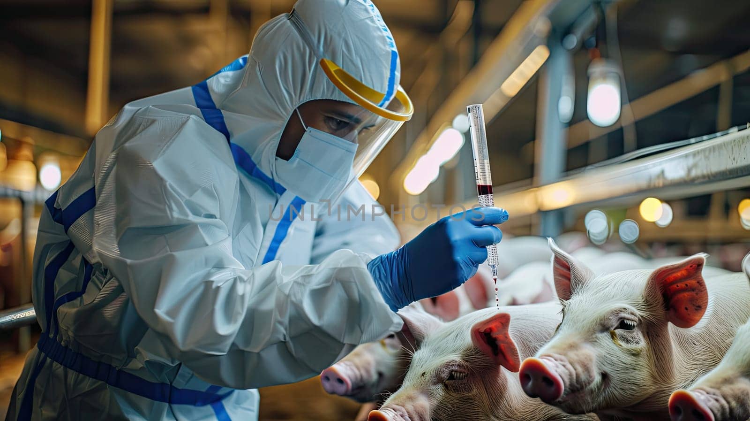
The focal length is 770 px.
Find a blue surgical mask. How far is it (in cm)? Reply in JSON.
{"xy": [317, 165], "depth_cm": 93.0}
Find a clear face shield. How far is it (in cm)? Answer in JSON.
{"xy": [365, 117], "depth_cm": 92.4}
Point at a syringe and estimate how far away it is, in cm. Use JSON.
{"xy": [483, 177], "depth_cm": 88.5}
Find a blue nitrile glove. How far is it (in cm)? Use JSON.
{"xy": [438, 257], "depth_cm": 80.2}
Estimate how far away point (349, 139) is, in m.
0.941
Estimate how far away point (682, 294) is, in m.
0.776
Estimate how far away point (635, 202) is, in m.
0.870
